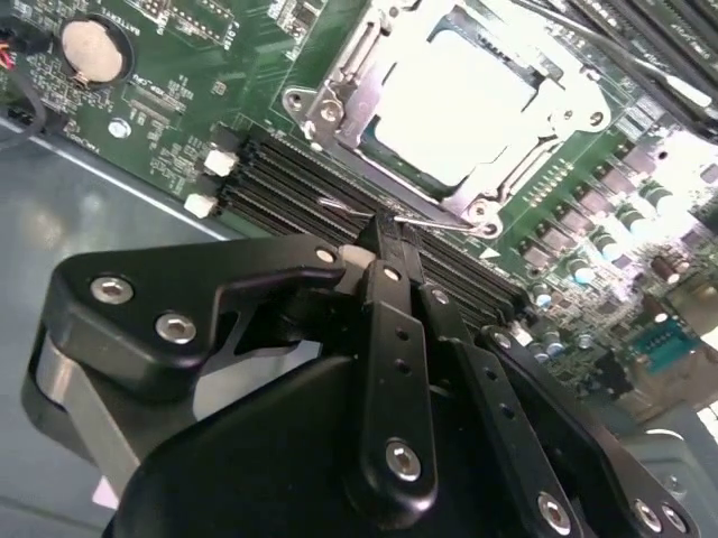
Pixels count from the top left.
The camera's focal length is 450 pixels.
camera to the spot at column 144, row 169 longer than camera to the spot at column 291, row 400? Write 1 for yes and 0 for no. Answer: 1
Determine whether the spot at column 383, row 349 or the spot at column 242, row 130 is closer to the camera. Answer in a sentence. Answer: The closer one is the spot at column 383, row 349.
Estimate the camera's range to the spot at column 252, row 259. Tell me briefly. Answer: Maybe 95 mm.
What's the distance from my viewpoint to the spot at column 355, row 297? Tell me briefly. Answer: 112 mm or so.
